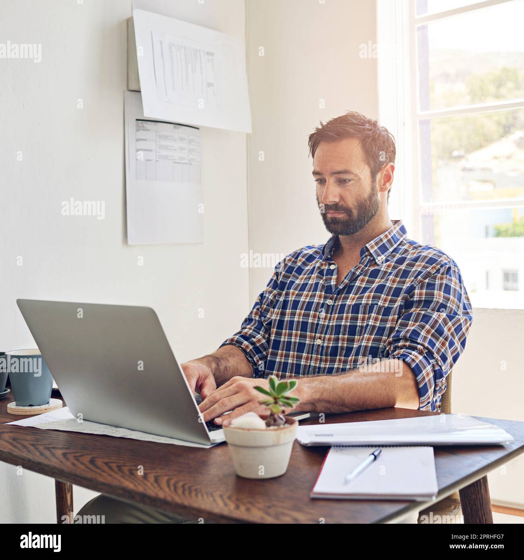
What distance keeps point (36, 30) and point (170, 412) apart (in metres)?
1.32

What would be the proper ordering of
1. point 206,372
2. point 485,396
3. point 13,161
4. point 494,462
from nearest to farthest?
point 494,462 → point 206,372 → point 13,161 → point 485,396

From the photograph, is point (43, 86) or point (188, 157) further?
point (188, 157)

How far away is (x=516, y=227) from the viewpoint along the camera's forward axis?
201 cm

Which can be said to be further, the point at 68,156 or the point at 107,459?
the point at 68,156

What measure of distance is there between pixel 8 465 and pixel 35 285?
1.56 ft

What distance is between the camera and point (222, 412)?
98 cm

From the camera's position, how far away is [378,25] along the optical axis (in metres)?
2.10

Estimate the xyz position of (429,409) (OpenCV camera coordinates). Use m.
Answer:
(0.35, 0.27, 1.30)

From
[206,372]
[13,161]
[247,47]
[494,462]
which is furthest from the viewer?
[247,47]

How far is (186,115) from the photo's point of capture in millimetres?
2062

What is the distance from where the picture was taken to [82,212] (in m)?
1.84

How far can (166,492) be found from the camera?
70 cm

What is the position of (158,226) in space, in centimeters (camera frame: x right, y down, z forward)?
(-34, -18, 205)

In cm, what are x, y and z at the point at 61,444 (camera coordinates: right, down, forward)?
(-29, 24, 90)

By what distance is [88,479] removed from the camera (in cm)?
76

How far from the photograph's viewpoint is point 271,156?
2377 mm

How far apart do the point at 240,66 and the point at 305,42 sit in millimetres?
252

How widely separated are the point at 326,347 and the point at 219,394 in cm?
52

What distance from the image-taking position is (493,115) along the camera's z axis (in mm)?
2049

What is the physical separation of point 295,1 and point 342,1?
20 centimetres

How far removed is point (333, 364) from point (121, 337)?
0.70m

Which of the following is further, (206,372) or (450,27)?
(450,27)
